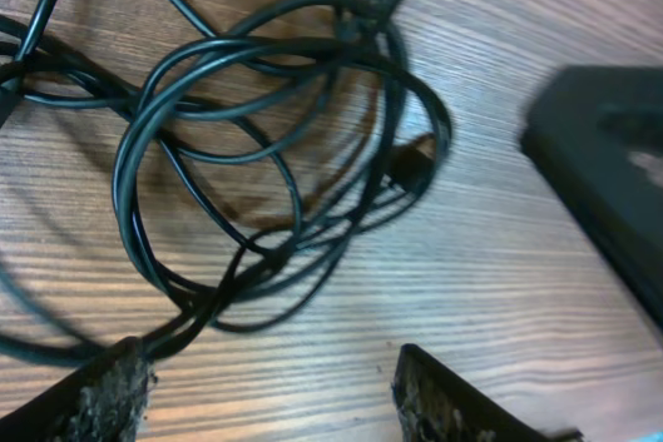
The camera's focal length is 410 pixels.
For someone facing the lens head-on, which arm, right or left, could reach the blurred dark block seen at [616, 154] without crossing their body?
left
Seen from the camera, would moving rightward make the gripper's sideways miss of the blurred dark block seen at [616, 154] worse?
no
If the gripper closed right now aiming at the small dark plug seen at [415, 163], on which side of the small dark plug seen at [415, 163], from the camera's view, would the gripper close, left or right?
left
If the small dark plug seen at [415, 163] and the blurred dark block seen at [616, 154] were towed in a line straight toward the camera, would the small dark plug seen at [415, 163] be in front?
no
